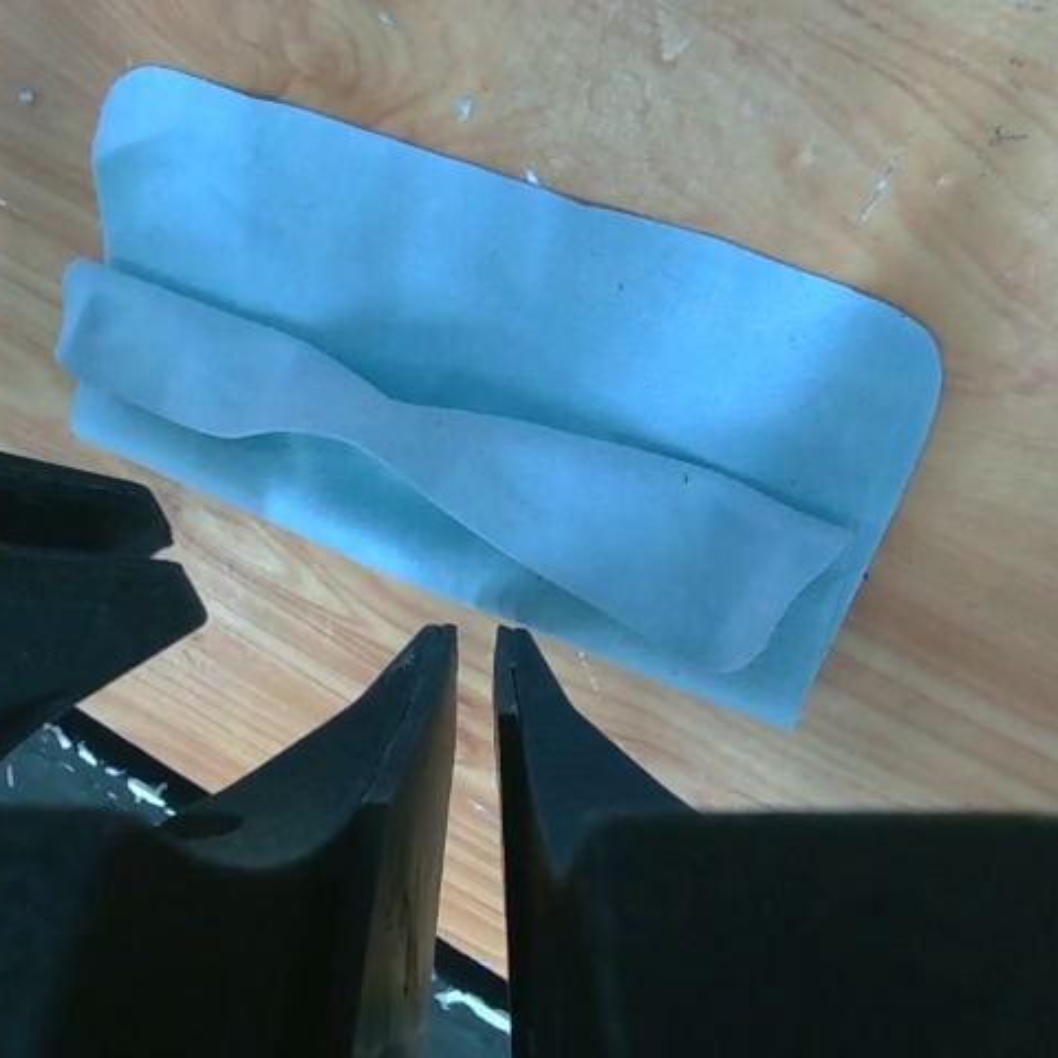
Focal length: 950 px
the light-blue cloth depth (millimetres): 148
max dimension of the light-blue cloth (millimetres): 138
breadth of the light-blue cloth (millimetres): 67
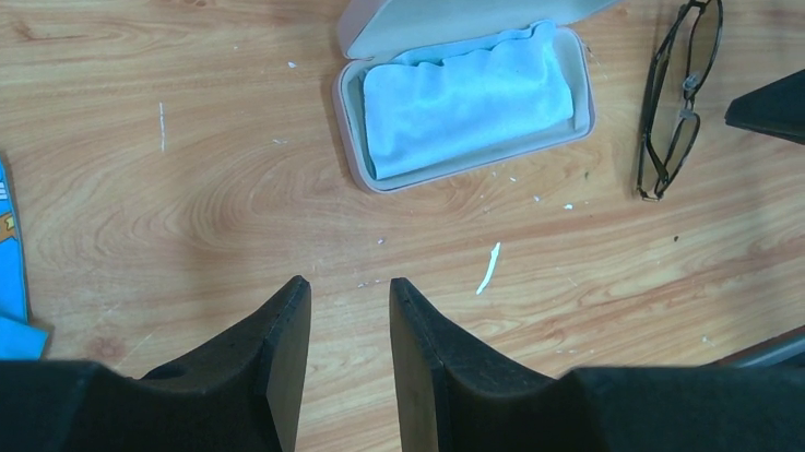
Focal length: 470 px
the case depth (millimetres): 200
